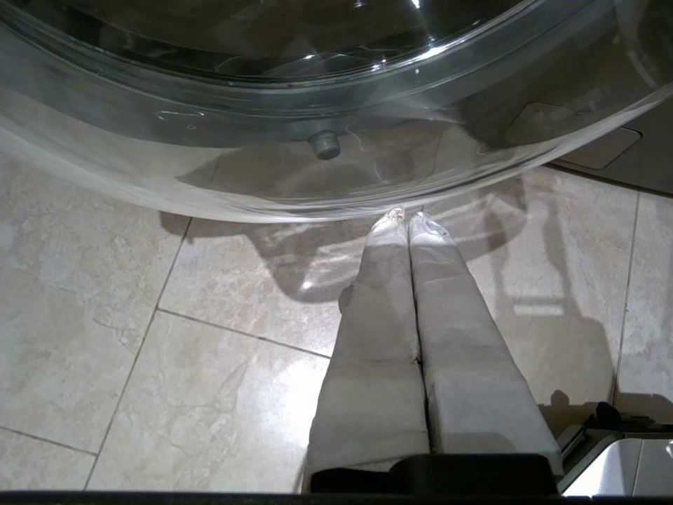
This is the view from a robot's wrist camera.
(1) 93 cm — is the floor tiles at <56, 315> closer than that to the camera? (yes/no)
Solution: Yes
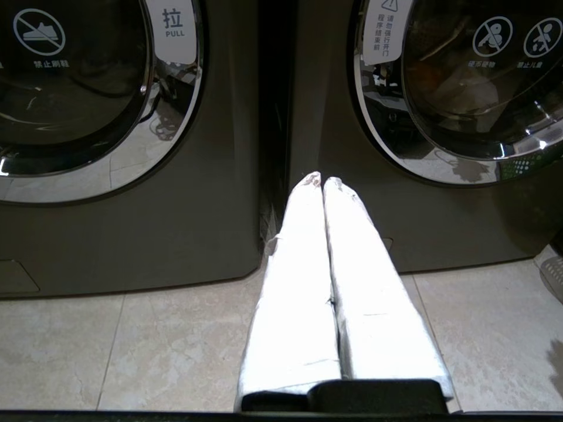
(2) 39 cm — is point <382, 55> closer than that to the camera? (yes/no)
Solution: No
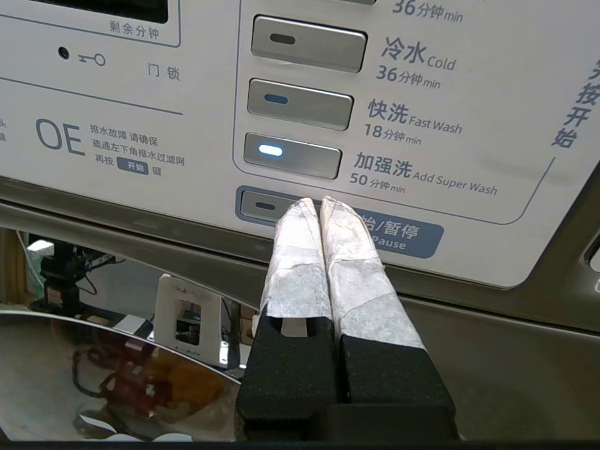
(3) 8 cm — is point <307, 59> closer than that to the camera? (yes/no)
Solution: No
